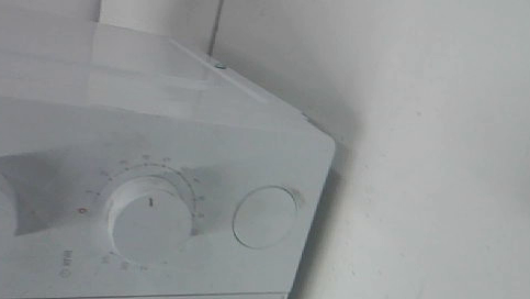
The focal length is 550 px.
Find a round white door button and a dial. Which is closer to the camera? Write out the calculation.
Round white door button: pixel (267, 216), depth ~ 27.6 cm
Dial: pixel (149, 216), depth ~ 23.6 cm
Compare the depths: 23.6 < 27.6
Answer: dial
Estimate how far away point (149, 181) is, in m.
0.240
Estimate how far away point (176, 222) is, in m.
0.242
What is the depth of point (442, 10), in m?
0.245
